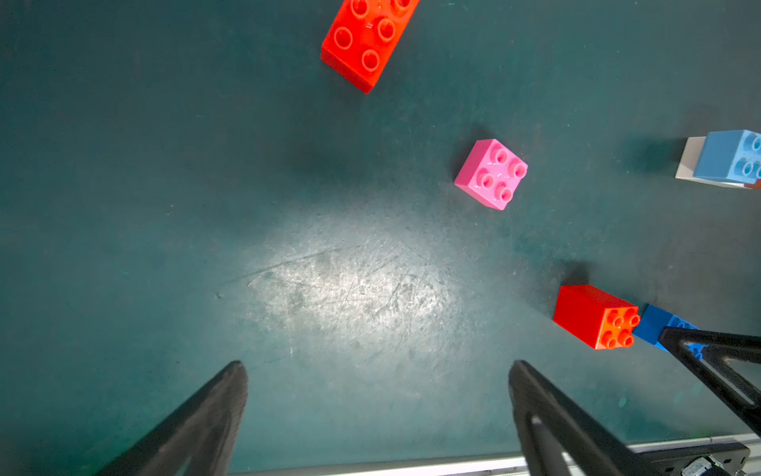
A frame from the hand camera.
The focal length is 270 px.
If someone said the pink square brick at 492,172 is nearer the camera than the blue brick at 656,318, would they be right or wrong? Right
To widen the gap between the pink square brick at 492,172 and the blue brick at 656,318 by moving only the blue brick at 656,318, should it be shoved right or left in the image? Right
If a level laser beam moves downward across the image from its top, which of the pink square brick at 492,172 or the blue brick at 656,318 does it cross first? The pink square brick
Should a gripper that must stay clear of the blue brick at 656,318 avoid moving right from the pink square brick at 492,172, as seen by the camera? Yes
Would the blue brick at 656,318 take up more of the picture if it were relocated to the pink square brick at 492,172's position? Yes
